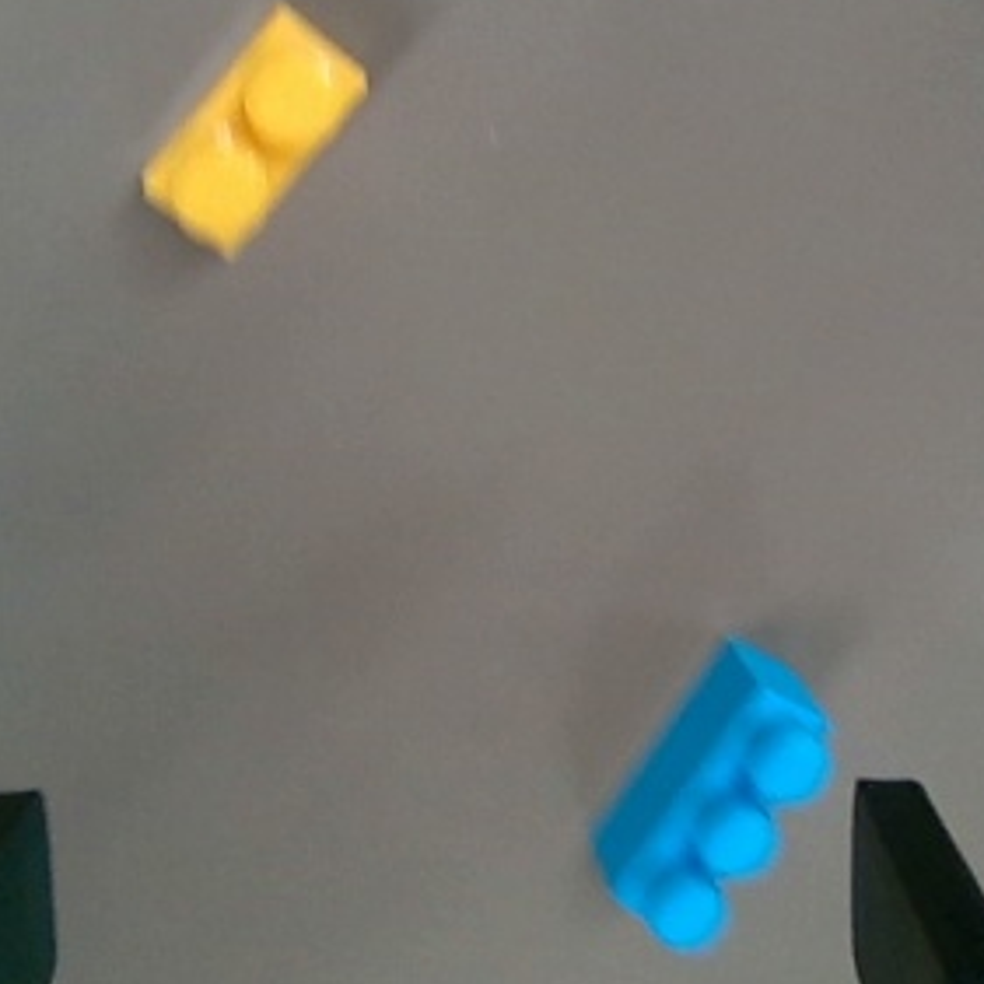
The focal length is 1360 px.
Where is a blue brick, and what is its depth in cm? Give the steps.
Pixel: (691, 824)
Endpoints: (637, 915), (797, 680)
Size in the image = √((797 - 637)² + (915 - 680)²) = 284 px
True size ≈ 9.8 cm
Depth = focal length · true size / size in the image = 1360 · 9.8 / 284 = 46.9 cm
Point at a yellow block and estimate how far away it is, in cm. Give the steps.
Pixel: (288, 92)
Endpoints: (178, 226), (329, 42)
Size in the image = √((329 - 178)² + (226 - 42)²) = 238 px
True size ≈ 6.6 cm
Depth = focal length · true size / size in the image = 1360 · 6.6 / 238 = 37.7 cm
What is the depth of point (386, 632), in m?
0.467
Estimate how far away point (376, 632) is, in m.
0.466
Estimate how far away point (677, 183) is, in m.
0.447
